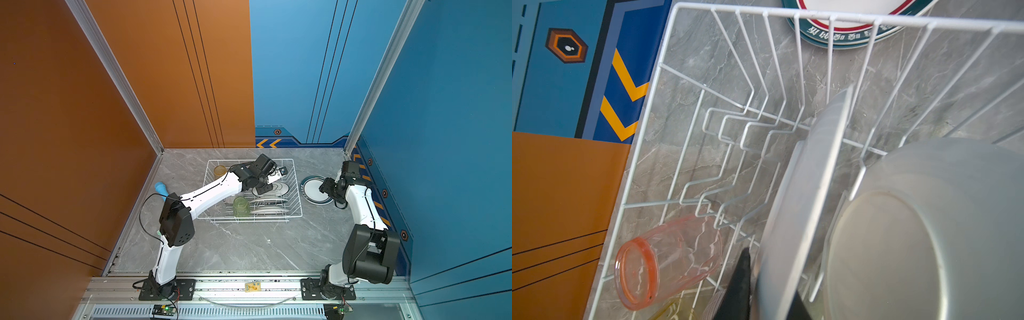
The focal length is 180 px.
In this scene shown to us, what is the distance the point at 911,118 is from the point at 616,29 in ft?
1.522

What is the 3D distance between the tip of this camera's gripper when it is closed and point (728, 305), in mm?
35

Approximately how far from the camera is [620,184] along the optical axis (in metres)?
0.388

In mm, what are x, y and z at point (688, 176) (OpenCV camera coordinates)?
(-124, 30, 306)

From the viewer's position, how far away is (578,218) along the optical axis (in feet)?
1.201

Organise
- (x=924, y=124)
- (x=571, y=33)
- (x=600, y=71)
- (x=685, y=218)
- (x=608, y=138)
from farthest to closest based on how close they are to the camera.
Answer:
(x=608, y=138) > (x=600, y=71) > (x=571, y=33) > (x=685, y=218) > (x=924, y=124)

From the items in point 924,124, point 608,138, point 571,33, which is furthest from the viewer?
point 608,138

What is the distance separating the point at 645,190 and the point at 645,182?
0.047 feet

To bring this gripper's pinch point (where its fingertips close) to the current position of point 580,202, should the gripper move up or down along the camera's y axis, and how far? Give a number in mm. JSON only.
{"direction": "down", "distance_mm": 33}

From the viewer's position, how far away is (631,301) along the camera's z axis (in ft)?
0.586

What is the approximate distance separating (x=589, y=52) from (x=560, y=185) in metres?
0.227

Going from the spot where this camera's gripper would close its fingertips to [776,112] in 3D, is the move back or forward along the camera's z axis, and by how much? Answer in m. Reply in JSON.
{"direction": "forward", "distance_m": 0.152}

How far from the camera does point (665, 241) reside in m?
0.197

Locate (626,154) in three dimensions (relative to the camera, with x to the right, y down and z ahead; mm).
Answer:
(-303, -5, 403)

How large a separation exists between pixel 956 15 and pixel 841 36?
4.14 inches

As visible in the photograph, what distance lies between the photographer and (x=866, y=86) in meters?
0.203

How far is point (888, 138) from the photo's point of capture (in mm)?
194

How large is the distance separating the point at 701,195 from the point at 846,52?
27.7 cm

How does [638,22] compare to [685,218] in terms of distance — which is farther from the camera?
[638,22]

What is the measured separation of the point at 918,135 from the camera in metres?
0.184

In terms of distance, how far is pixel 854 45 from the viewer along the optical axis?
7.57 inches

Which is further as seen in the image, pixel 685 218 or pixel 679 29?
pixel 679 29

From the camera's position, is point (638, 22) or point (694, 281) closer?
point (694, 281)

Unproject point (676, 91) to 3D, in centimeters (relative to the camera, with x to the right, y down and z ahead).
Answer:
(-15.5, -11.3, 32.8)

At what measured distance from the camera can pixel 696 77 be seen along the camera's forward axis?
1.016 ft

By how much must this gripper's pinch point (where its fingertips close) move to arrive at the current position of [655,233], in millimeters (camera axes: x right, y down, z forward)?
(-118, 29, 106)

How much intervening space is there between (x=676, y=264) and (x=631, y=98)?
33.6cm
